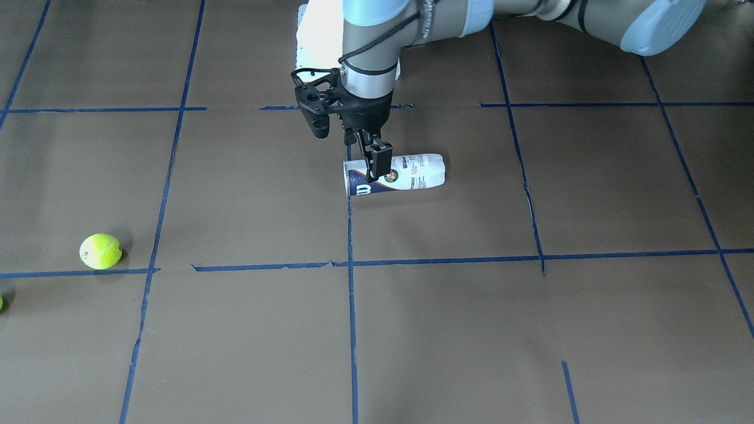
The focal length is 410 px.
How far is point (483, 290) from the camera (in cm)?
82.2
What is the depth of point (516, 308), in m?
0.81
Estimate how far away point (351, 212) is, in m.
0.88
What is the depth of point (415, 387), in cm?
74.5
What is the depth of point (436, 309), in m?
0.81
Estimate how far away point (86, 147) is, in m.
0.92
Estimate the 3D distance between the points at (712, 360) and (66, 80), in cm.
154.1
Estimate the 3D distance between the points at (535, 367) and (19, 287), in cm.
99.6
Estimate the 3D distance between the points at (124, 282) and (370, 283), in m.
0.48
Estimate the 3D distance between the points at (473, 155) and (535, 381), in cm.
49.8
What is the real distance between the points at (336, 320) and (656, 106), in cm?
96.1
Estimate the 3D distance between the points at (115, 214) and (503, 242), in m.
0.82
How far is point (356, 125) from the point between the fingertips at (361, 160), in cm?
13.0
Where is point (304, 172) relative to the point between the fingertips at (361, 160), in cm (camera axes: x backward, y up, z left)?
-19.3, -0.2, 13.7
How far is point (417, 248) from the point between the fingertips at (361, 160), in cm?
23.9
